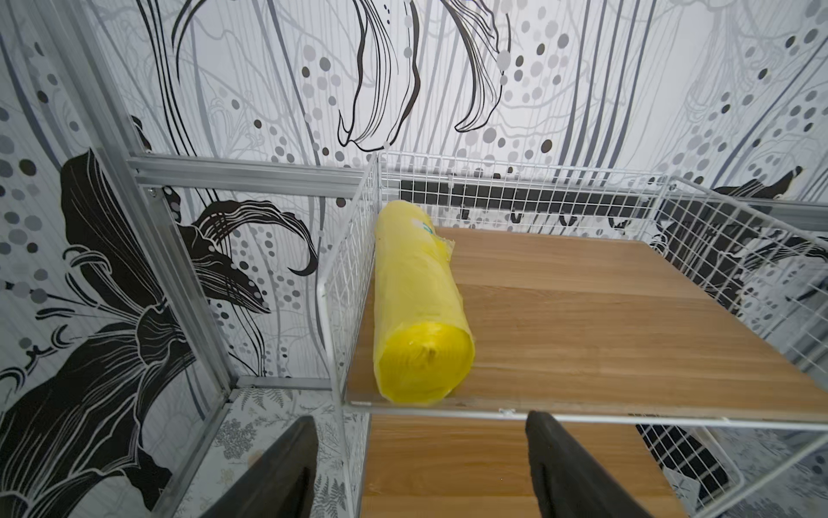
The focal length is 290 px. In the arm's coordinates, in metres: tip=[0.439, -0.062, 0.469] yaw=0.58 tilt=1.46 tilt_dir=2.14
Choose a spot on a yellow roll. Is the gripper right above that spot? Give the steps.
Yellow roll: pixel (424, 344)
Going straight down, the gripper lands at: (406, 496)
Error right in the picture: about 0.004 m
Error up in the picture: about 0.041 m
Picture right, in the arm's axes = (cos(yaw), sin(yaw)) = (cos(0.58), sin(0.58)) = (0.836, 0.548)
Picture up, in the arm's axes = (-sin(yaw), cos(yaw)) = (-0.548, 0.836)
Move = error right * picture right + error up * picture up = 0.004 * (0.836, 0.548) + 0.041 * (-0.548, 0.836) = (-0.019, 0.036) m
Target = tip + move = (0.439, -0.062) + (-0.019, 0.036) = (0.420, -0.026) m
Length of the move = sqrt((-0.019)^2 + 0.036^2) = 0.041 m
Lined up (within 0.02 m)? 0.041 >= 0.02, so no
